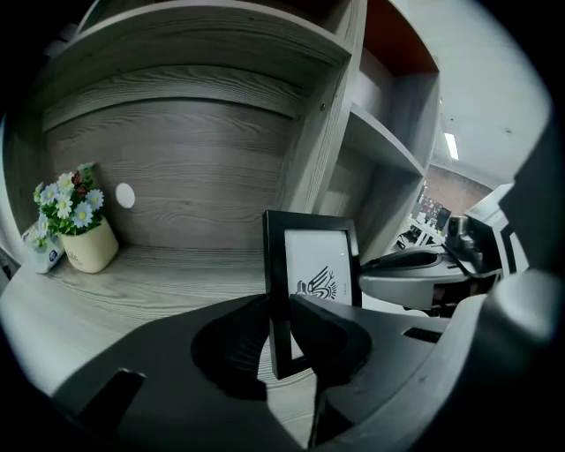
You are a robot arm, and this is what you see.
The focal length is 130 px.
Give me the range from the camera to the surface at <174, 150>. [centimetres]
That's 16.6 cm.
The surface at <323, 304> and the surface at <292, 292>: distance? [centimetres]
Roughly 3.7 cm.
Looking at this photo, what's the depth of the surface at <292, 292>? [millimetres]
It's about 114 mm away.
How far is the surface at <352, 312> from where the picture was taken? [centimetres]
It's about 6.3 cm away.
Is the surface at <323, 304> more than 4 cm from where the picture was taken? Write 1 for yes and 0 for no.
1
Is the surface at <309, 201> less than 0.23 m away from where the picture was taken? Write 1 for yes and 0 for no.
1
